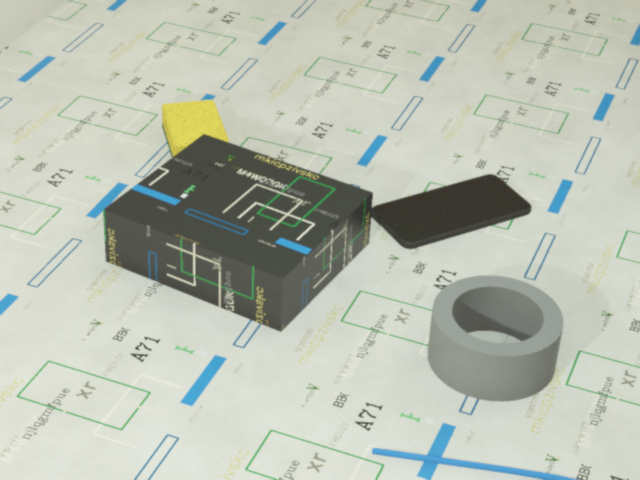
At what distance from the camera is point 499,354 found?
3.640 ft

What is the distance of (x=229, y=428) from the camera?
1096 millimetres

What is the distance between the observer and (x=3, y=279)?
1242mm

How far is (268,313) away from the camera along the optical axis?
119.3cm

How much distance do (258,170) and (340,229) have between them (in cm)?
11.2

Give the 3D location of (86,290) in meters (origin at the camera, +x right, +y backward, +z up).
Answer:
(-0.206, -1.234, -0.045)

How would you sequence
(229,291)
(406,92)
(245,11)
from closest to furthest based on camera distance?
(229,291) < (406,92) < (245,11)

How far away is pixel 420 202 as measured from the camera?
1358 mm

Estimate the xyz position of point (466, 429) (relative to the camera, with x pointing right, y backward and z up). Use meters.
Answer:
(0.116, -1.107, -0.150)

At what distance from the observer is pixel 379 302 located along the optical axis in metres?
1.238

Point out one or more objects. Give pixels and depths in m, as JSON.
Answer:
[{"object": "phone", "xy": [450, 211], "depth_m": 1.347}]

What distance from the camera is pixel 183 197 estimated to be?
4.122ft

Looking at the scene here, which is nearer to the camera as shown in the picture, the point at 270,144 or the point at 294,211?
the point at 294,211

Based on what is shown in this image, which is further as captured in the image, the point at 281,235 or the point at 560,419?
the point at 281,235

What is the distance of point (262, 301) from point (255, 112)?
0.369 m

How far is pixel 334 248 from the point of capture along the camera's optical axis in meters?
1.240

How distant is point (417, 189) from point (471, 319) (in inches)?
9.01

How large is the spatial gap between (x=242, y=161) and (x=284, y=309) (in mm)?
187
